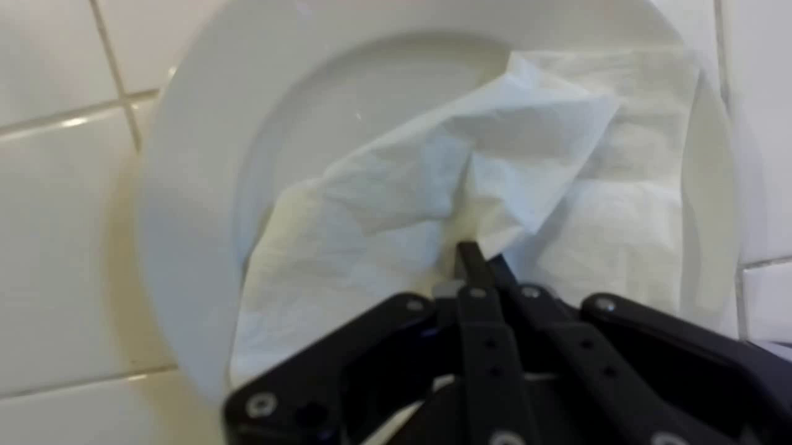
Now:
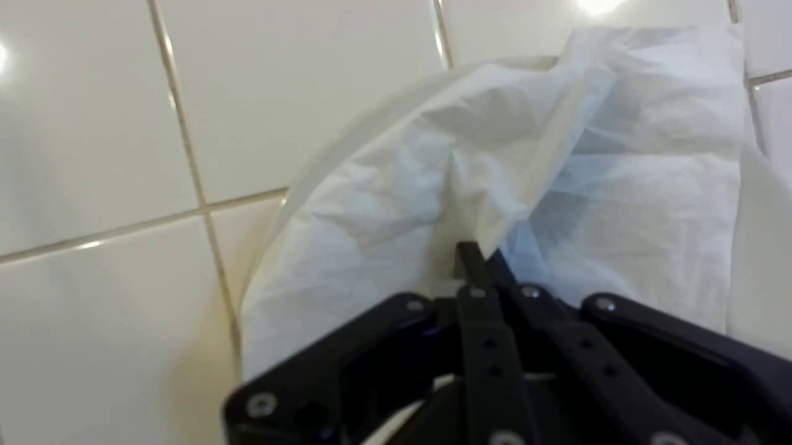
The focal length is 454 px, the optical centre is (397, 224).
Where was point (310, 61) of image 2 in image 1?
out of view
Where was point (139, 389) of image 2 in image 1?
[73, 284]
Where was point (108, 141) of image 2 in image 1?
[18, 23]
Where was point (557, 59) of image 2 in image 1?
out of view
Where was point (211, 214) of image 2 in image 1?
[132, 106]
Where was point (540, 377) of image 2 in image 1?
on the gripper
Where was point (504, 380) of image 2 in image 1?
on the gripper
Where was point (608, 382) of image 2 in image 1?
on the gripper
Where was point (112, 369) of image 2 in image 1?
[46, 264]
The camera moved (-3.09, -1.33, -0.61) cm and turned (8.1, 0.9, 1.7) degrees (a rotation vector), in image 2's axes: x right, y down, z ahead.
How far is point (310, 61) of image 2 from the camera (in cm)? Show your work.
Same point in image 1: out of view, so can't triangulate
Depth ≈ 18.3 cm
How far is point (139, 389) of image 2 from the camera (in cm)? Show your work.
Same point in image 1: (73, 284)
Lens distortion: small
Corrected for the turn = (73, 284) rotated by (-8.1, -0.9, -1.7) degrees = (55, 362)
Shift in x = 55 - 139 = -84 px
Pixels from centre = 55 - 397 = -342 px
Depth = (focal length * move right - pixels from centre * move ahead) / shift = (454 * (-3.09) - (-342) * (-0.61)) / (-84) = (-1402.86 - 208.62) / (-84) = -1611.48 / (-84) = 19.2 cm
